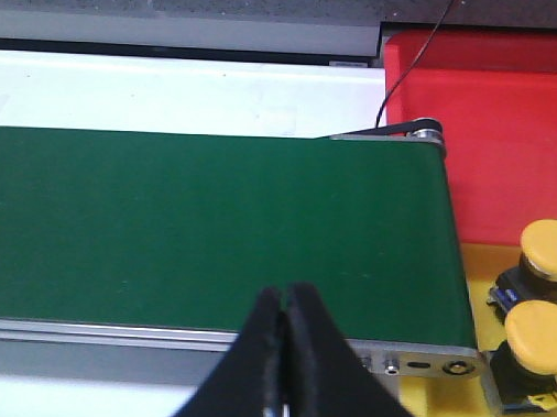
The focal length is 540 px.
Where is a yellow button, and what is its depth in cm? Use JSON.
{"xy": [545, 336], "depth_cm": 26.5}
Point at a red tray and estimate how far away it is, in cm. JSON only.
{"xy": [537, 109], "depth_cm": 49.5}
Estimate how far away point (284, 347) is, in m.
0.089
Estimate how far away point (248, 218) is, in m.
0.331
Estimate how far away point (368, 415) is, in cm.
6.8
